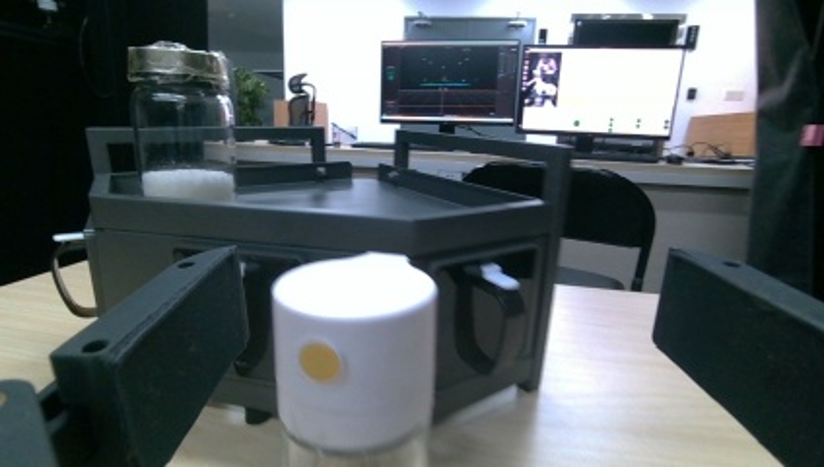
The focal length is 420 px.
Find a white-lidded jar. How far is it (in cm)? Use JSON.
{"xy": [352, 304], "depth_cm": 12.2}
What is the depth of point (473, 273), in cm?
21.1
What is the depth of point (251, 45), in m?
3.909
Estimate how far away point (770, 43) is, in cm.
114.2
